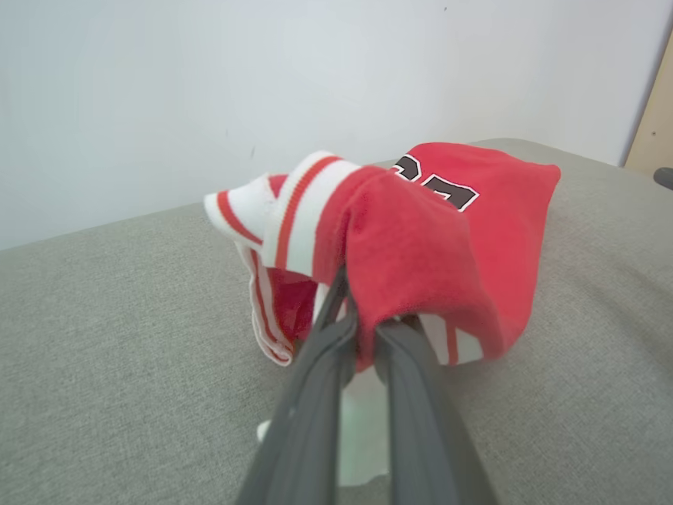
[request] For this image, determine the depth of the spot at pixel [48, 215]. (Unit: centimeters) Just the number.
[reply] 51.7
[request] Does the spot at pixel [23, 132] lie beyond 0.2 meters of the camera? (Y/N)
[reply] Y
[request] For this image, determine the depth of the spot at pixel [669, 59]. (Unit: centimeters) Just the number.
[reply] 95.2
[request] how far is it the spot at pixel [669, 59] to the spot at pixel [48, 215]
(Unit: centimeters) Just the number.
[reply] 147.9
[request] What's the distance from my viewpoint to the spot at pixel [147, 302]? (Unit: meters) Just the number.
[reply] 0.272
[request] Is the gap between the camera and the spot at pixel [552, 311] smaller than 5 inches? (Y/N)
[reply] N
